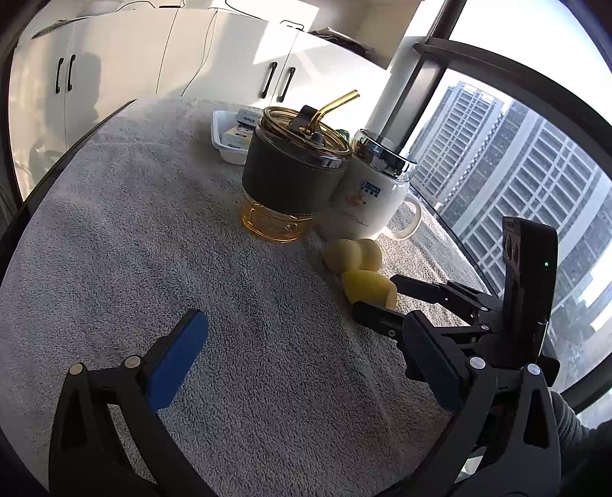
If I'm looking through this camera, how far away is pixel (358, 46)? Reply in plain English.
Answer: The depth of pixel (358, 46) is 65.9 centimetres.
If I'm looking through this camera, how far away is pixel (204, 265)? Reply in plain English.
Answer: The depth of pixel (204, 265) is 18.1 centimetres.
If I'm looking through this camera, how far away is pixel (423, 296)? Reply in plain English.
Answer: The depth of pixel (423, 296) is 20.8 centimetres.
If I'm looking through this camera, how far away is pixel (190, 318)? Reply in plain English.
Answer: The depth of pixel (190, 318) is 9.4 centimetres.
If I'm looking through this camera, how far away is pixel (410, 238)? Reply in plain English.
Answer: The depth of pixel (410, 238) is 34.4 centimetres.
